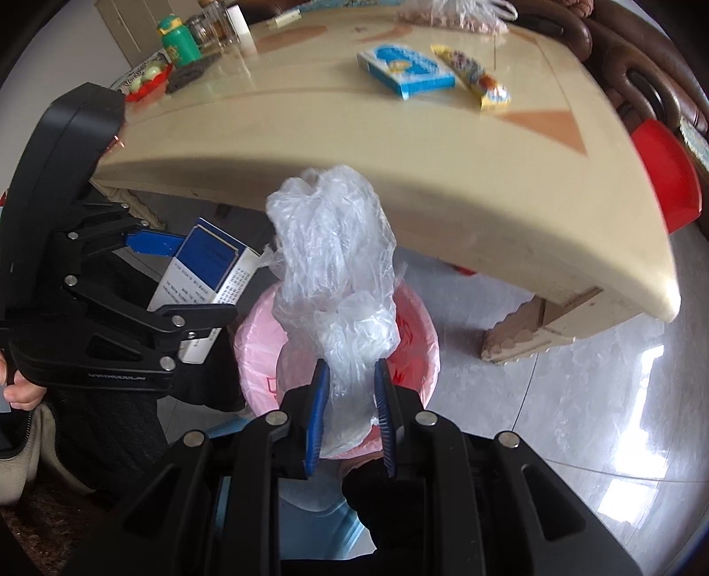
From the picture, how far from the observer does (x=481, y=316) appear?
0.581 m

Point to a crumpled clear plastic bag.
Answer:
[336, 265]

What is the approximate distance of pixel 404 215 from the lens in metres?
0.200

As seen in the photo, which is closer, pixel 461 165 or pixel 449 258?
pixel 461 165

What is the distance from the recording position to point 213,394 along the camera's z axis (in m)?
0.427

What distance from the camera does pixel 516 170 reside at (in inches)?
6.25

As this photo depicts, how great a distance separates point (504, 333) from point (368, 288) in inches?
15.55

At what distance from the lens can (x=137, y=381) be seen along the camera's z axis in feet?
0.291

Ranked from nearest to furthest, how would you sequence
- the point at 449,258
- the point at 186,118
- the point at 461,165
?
the point at 461,165 → the point at 449,258 → the point at 186,118

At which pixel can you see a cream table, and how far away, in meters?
(399,168), 0.171 meters

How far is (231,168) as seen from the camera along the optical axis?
218mm

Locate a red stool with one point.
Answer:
[668,177]

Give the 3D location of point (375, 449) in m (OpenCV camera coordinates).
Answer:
(0.029, 0.176, 0.284)

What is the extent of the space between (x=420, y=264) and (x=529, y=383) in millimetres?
394

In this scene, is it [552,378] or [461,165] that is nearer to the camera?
[461,165]

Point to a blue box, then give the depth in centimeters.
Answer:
[406,71], 19.0 centimeters

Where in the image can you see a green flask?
[177,40]

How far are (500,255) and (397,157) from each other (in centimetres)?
11.3

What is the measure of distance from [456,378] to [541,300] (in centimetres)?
29.9

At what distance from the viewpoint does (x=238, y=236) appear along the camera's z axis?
0.772 meters

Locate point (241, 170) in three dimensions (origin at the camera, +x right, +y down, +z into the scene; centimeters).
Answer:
(-10.1, -11.8, 21.7)

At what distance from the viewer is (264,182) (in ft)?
0.742

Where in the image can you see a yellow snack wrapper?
(479, 79)
